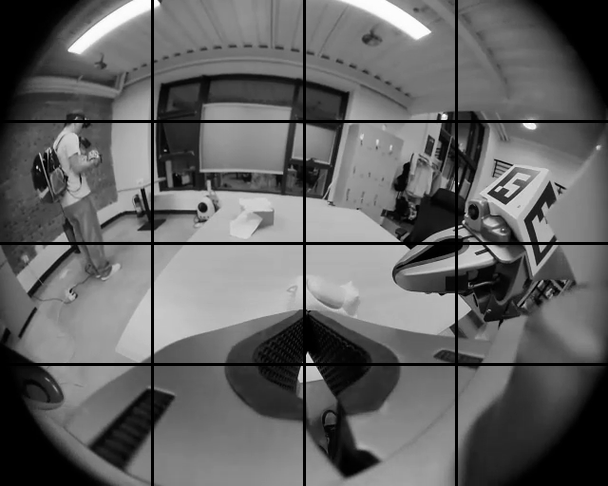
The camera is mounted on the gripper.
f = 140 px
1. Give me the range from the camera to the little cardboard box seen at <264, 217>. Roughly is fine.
around 578 millimetres
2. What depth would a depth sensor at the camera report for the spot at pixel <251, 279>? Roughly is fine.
around 345 millimetres
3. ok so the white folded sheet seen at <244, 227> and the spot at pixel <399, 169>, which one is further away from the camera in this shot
the spot at pixel <399, 169>
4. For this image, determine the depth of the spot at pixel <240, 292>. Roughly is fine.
around 306 millimetres
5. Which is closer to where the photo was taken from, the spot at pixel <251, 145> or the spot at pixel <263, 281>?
the spot at pixel <263, 281>
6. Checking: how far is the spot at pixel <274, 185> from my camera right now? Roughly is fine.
around 2634 millimetres
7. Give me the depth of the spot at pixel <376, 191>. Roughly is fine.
around 2220 millimetres
